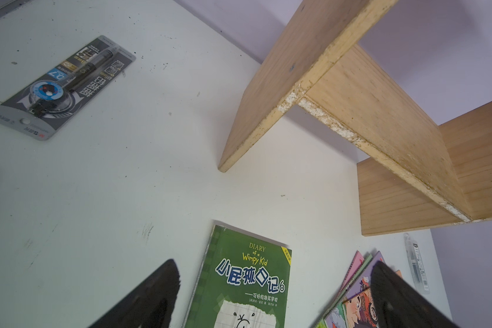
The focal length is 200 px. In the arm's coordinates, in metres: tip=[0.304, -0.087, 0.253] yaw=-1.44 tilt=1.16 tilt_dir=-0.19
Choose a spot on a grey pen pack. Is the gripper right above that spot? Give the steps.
Grey pen pack: at (45, 104)
Spot straight below the gripper: (170, 286)
Offset right in the image ~ -0.199 m
Offset up in the image ~ 0.180 m
Image right, in the arm's axes = (cos(yaw), sin(yaw)) = (cos(-1.44), sin(-1.44)) = (0.130, -0.991)
Image up, in the arm's axes = (-sin(yaw), cos(yaw)) = (0.991, 0.130)
Move = offset right * image right + offset up * image up = -0.199 * (0.130, -0.991) + 0.180 * (0.991, 0.130) = (0.153, 0.221) m
New position = tip + move = (0.304, -0.087) + (0.153, 0.221) = (0.457, 0.134) m
Length of the move = sqrt(0.153**2 + 0.221**2) = 0.269 m
Lined up (within 0.02 m)? 0.269 >= 0.02, so no
